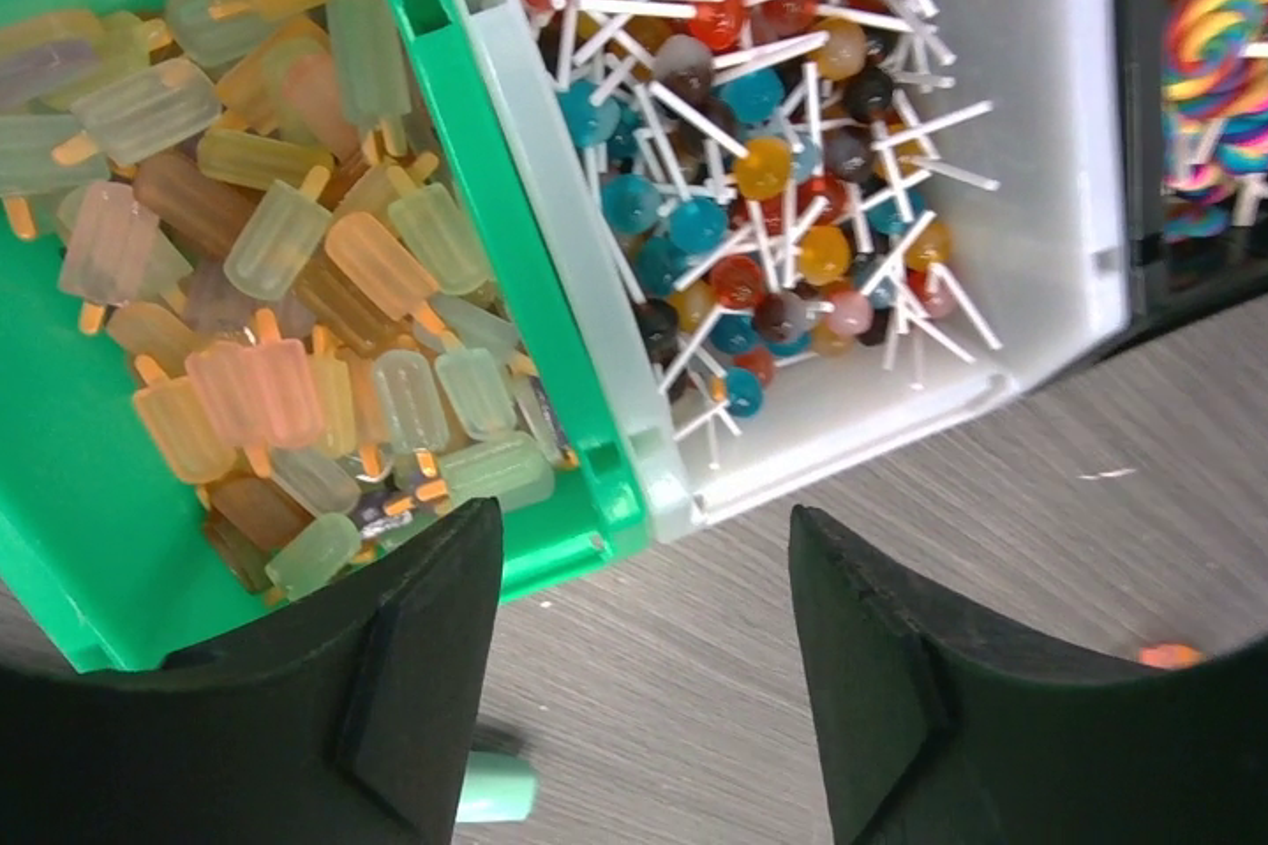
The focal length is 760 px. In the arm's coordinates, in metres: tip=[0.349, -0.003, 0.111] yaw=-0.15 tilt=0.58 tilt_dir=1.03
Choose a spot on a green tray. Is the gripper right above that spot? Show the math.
Green tray: pixel (36, 461)
Spot straight below the gripper: (626, 486)
Offset right in the picture ≈ -0.116 m
Offset up in the picture ≈ 0.010 m
Picture right, in the arm's axes = (cos(yaw), sin(yaw)) = (cos(-0.15), sin(-0.15)) = (0.989, -0.149)
Picture up, in the arm's axes = (-sin(yaw), cos(yaw)) = (0.149, 0.989)
Move = offset right × picture right + offset up × picture up = -0.116 × (0.989, -0.149) + 0.010 × (0.149, 0.989) = (-0.113, 0.027) m
Target = tip + move = (0.349, -0.003) + (-0.113, 0.027) = (0.236, 0.024) m
Length of the move = √((-0.113)² + 0.027²) = 0.116 m
Lined up (within 0.02 m)? 0.116 ≥ 0.02, so no
